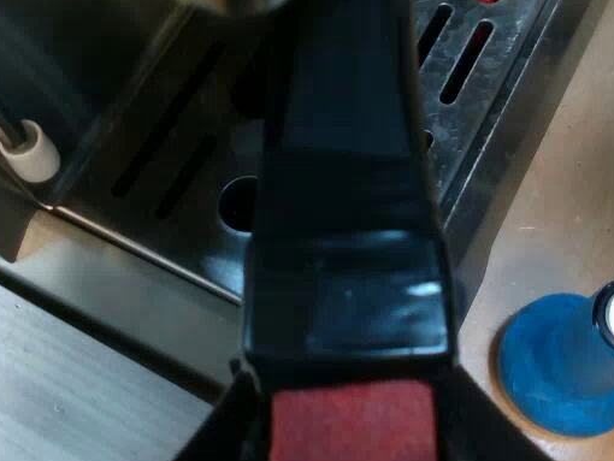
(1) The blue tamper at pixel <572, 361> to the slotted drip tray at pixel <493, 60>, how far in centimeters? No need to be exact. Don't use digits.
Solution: ten centimetres
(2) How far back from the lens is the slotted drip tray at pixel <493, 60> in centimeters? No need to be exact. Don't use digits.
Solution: twenty-five centimetres
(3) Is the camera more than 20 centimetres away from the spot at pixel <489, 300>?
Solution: yes
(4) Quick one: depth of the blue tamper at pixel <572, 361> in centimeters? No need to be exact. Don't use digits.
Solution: twenty-two centimetres
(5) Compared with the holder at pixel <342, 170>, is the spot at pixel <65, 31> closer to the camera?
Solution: no
